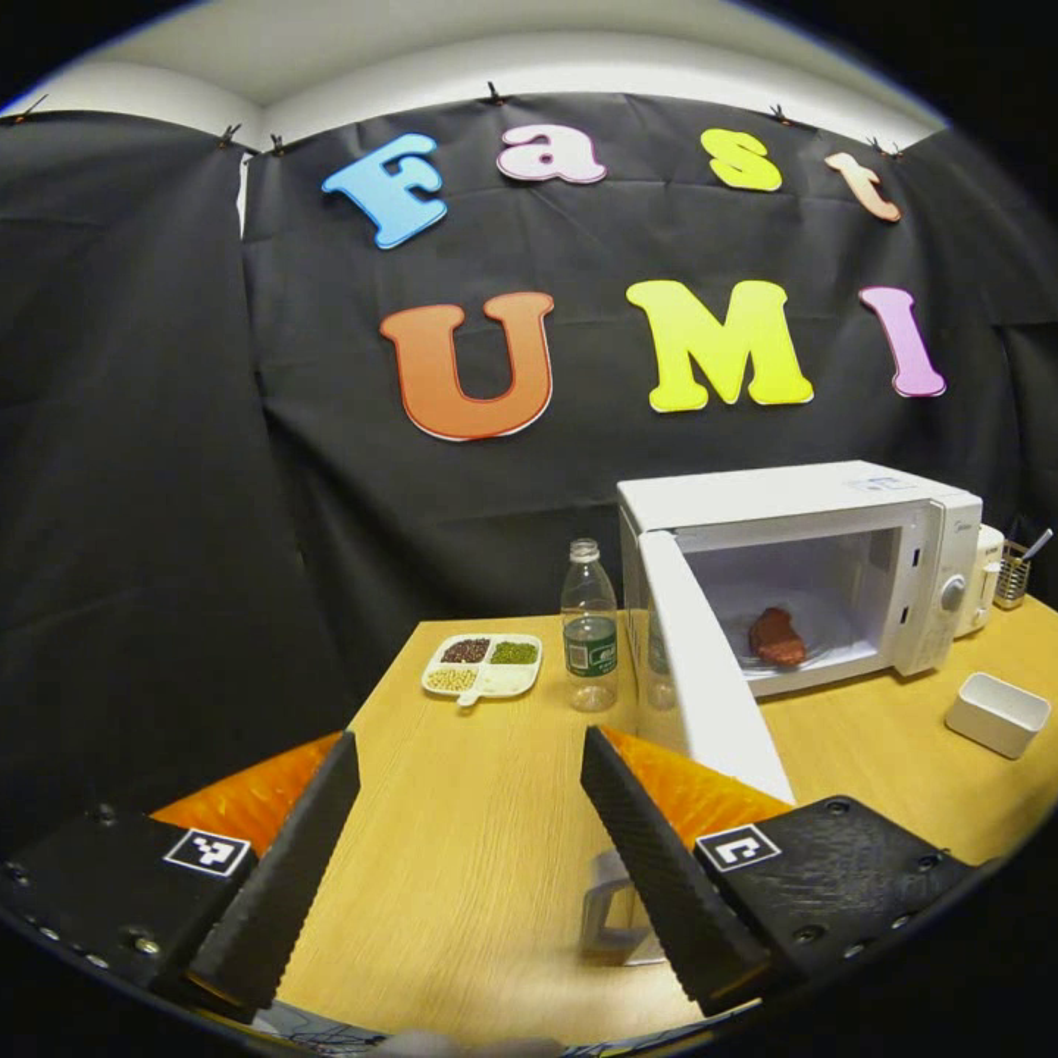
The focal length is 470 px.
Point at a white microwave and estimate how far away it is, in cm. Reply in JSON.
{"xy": [709, 567], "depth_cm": 57.0}
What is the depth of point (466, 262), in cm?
72.5
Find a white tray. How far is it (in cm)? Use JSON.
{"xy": [500, 681], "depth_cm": 56.0}
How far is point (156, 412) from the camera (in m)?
0.571
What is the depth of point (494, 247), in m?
0.714
